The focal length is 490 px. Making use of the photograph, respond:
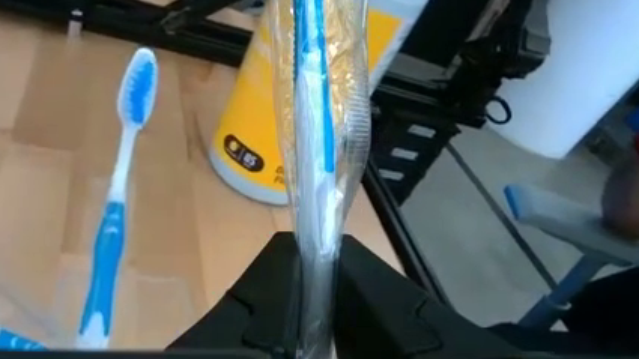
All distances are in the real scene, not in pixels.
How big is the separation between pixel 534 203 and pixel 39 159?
769 millimetres

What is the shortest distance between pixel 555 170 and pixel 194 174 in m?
3.429

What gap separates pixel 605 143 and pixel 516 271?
2.123 meters

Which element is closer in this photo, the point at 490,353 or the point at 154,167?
the point at 490,353

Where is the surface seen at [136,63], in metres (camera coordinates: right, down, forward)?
(-0.073, -0.046, 0.184)

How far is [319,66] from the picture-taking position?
98 millimetres

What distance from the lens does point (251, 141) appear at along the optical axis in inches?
15.50

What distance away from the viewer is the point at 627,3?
2.949 meters

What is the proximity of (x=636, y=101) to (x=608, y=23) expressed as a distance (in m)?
0.978

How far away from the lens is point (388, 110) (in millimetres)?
713

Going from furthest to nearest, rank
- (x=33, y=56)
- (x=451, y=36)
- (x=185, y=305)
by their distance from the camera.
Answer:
1. (x=451, y=36)
2. (x=33, y=56)
3. (x=185, y=305)

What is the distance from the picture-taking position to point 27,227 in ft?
0.983

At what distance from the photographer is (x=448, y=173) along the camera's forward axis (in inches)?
106.41

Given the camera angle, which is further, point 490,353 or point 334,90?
point 334,90

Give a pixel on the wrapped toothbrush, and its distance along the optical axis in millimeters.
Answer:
[313,120], 97 millimeters

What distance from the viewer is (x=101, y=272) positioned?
197 mm

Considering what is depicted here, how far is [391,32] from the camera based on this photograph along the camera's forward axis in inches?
13.49

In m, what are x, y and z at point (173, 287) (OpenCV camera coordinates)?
(-0.099, 0.073, 0.320)
